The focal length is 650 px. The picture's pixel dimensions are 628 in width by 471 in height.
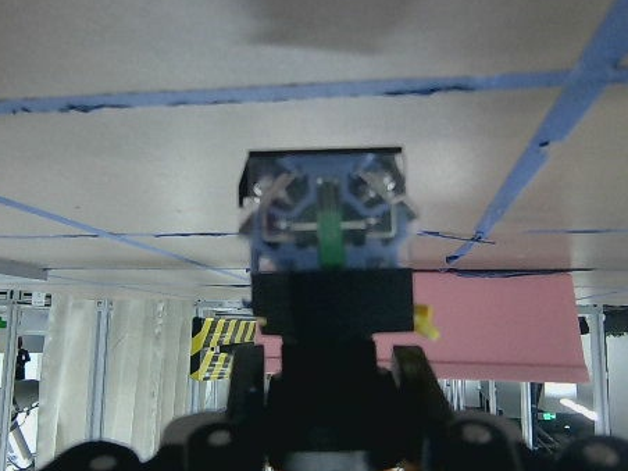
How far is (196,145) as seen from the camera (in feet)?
0.702

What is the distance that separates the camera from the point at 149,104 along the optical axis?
0.573 ft

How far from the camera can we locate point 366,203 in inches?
5.28

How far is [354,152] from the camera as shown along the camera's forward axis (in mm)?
141

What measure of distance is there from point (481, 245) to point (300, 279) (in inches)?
13.24

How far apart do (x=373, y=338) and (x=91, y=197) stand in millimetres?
207

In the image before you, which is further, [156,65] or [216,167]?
[216,167]

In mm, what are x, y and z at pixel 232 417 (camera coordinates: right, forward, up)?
(-15, 116, -32)

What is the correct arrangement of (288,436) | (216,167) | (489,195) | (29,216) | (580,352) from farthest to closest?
(580,352) > (29,216) > (489,195) > (216,167) > (288,436)

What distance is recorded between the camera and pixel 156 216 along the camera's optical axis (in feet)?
1.157

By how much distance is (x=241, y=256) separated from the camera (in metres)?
0.553

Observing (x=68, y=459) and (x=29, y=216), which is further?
(x=29, y=216)

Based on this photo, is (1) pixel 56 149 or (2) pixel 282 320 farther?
(1) pixel 56 149

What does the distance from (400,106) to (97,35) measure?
80 millimetres

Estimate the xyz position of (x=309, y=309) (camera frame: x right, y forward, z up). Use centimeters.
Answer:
(-0.1, 13.2, -1.5)

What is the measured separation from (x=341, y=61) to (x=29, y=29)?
0.219 ft

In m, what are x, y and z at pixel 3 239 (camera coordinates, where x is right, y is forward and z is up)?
(-0.225, 0.461, -0.003)

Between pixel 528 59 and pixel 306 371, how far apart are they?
8.3 cm

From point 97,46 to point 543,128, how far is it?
5.02 inches

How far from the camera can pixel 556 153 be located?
8.65 inches

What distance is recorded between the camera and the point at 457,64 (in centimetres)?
14.6

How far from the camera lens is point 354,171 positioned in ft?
0.442

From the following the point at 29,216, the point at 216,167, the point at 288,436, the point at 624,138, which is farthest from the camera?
the point at 29,216
